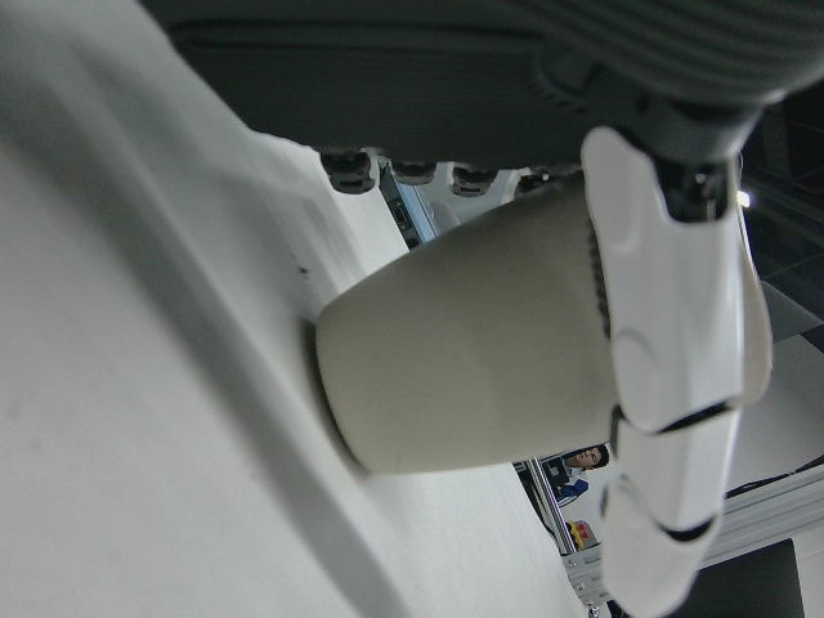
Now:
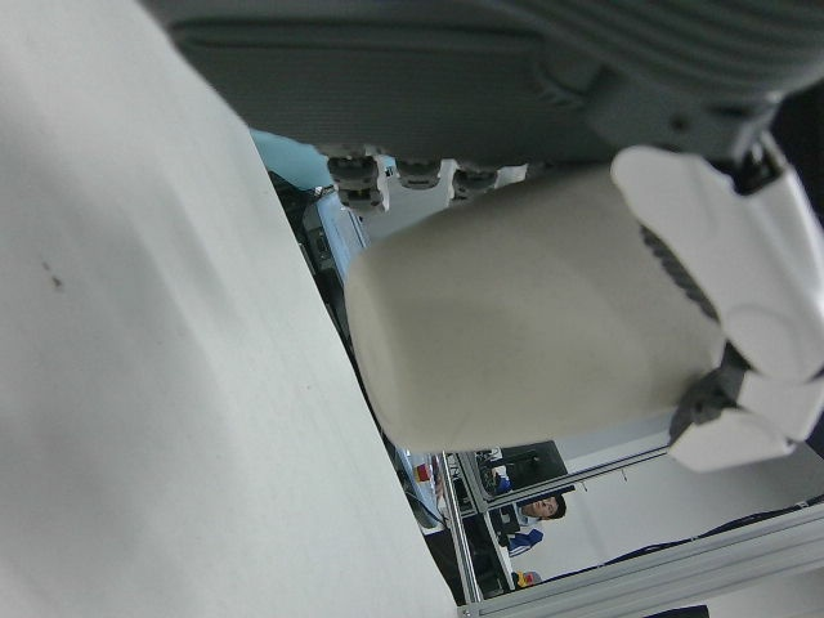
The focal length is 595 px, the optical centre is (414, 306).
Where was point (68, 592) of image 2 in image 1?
[387, 563]
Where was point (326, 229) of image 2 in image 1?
[406, 203]
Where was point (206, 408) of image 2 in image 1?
hidden
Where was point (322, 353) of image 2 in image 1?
hidden
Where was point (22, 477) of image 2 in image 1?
[337, 458]
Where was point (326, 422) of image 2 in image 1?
hidden
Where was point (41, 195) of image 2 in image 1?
[268, 187]
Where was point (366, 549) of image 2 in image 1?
[503, 507]
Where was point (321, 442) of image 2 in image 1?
hidden
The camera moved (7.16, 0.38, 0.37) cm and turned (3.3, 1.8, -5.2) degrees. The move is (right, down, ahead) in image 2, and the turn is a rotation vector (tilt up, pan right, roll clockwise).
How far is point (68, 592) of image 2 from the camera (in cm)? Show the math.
In image 1: (387, 563)
Lens distortion: small
Without the rotation = (387, 563) rotated by (-3.3, -1.8, 5.2) degrees = (342, 601)
Parallax in x = 342 - 68 = 274 px
Pixels from centre = 342 - 414 = -72 px
Depth = (focal length · move right - pixels from centre · move ahead) / parallax = (595 · 7.16 - (-72) · 0.37) / 274 = (4260.2 - (-26.64)) / 274 = 4286.84 / 274 = 15.6 cm
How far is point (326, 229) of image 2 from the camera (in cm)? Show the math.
In image 1: (406, 203)
Lens distortion: small
Without the rotation = (406, 203) rotated by (-3.3, -1.8, 5.2) degrees = (395, 237)
Parallax in x = 395 - 326 = 69 px
Pixels from centre = 395 - 414 = -19 px
Depth = (focal length · move right - pixels from centre · move ahead) / parallax = (595 · 7.16 - (-19) · 0.37) / 69 = (4260.2 - (-7.03)) / 69 = 4267.23 / 69 = 61.8 cm
